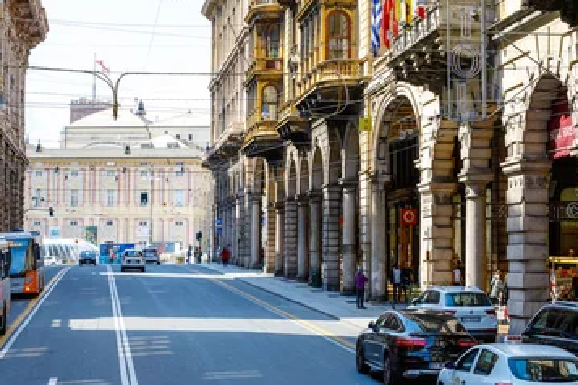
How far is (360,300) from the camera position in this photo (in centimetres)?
4236

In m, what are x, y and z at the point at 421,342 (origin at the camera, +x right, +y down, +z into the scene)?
(2.65, 3.00, 20.62)

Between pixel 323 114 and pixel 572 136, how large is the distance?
24.4 metres

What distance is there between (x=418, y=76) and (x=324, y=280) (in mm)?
23695

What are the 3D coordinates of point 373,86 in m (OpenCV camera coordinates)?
(3.64, -4.59, 44.84)

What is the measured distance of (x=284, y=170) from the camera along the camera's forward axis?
228 ft

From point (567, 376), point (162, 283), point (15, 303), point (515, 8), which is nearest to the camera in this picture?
point (567, 376)

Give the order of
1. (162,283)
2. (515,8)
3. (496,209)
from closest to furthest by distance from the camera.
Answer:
1. (515,8)
2. (496,209)
3. (162,283)

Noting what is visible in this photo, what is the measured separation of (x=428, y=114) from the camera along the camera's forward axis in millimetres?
37176

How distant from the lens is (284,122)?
5795cm

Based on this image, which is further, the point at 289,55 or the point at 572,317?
the point at 289,55

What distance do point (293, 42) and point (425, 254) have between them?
2638 centimetres

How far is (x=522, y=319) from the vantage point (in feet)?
95.3

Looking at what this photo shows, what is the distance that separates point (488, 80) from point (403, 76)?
3798 millimetres

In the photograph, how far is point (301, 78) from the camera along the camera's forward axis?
5430cm

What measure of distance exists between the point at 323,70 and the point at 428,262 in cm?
1387

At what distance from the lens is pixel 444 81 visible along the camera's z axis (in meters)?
34.0

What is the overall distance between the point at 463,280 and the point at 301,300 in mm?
10081

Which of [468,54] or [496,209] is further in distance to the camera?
[496,209]

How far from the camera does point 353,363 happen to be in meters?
25.5

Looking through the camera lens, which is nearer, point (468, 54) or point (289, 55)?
point (468, 54)

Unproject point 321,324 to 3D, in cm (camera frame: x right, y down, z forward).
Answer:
(115, 469, 3684)

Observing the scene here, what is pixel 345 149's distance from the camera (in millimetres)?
50171
